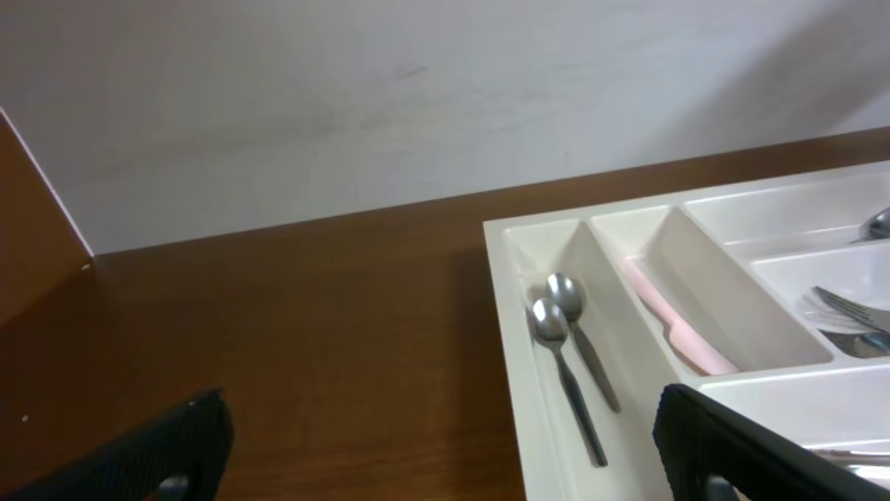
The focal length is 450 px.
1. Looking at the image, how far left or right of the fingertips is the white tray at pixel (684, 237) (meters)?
right 0.205
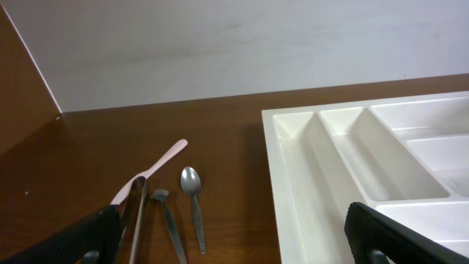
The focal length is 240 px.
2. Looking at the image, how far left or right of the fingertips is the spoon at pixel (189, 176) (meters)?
left 0.064
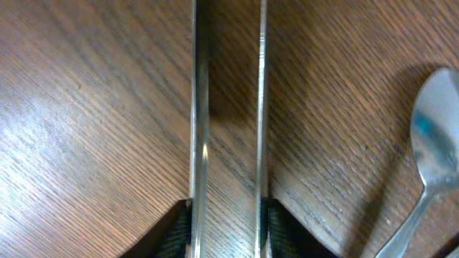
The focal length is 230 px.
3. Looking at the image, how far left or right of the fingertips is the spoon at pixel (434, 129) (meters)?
right 0.079
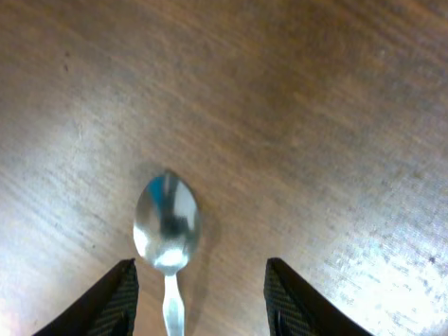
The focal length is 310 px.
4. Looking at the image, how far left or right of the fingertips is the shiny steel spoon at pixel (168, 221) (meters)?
left 0.014
